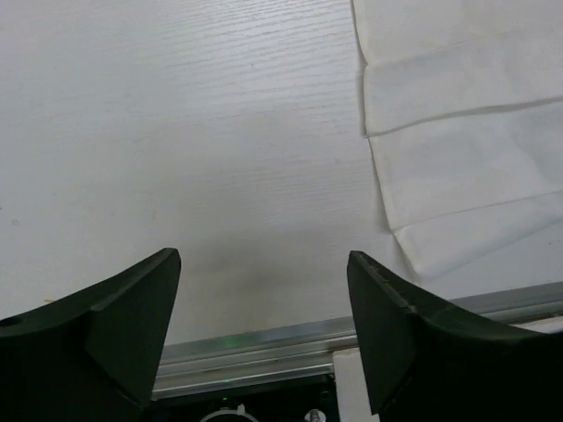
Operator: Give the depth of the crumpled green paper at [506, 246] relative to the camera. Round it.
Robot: no crumpled green paper in this image
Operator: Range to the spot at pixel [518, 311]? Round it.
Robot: approximately 31 cm
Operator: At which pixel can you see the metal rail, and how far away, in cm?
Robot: [263, 348], 32 cm
